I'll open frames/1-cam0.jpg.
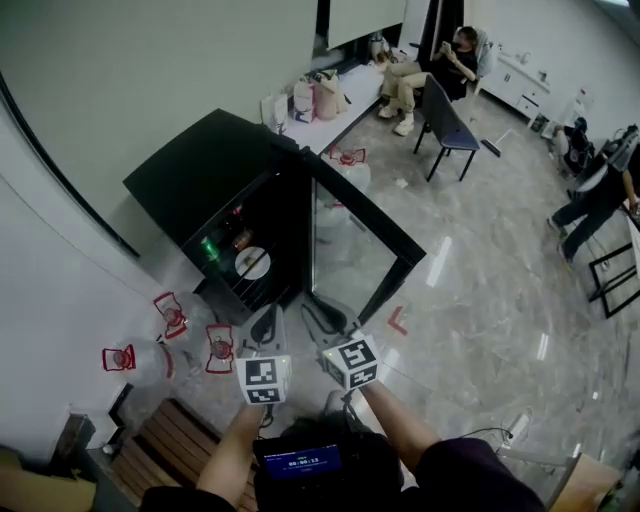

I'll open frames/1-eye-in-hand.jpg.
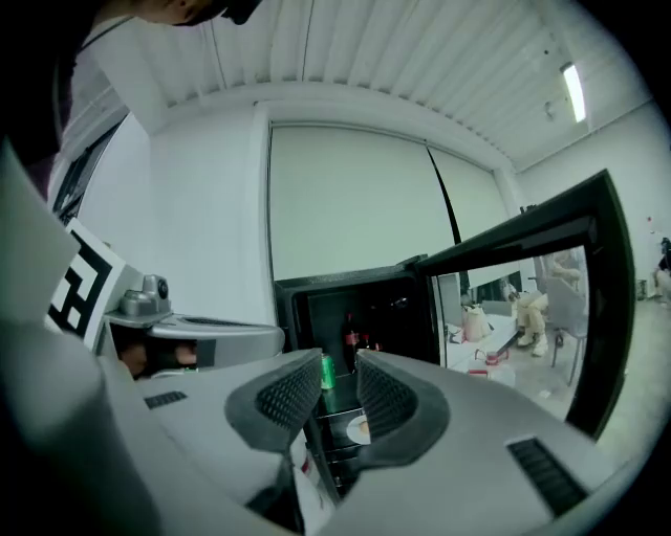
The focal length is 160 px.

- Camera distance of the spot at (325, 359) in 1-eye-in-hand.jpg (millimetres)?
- About 499 mm
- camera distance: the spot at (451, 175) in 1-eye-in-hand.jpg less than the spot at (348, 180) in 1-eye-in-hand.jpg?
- No
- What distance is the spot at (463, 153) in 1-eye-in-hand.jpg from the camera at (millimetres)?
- About 1677 mm
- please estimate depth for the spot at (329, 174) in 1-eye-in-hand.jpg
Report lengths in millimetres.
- About 1180 mm
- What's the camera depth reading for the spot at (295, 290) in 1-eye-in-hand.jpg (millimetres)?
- About 351 mm
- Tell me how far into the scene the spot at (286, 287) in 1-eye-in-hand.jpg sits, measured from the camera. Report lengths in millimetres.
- About 349 mm
